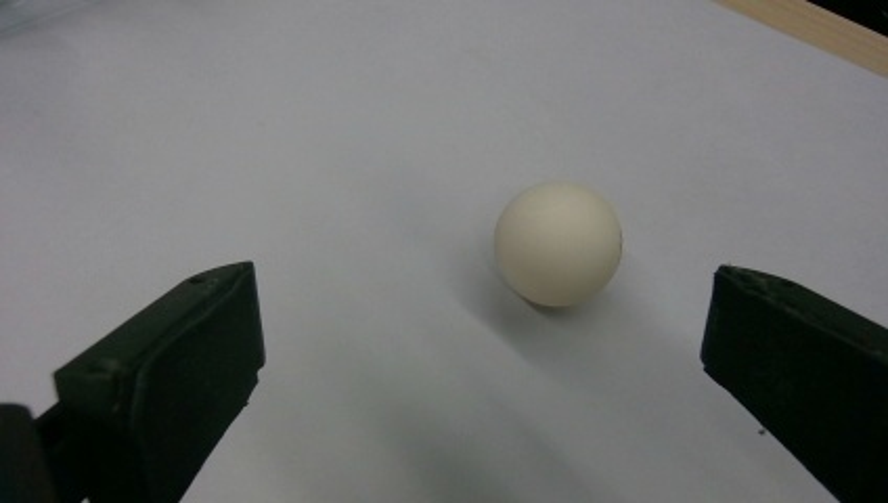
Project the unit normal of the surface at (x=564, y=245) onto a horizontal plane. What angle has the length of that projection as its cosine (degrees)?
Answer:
52
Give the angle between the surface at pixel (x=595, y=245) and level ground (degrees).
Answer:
37
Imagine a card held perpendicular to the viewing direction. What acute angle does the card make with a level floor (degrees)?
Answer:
30
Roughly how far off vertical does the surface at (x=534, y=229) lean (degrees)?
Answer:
48
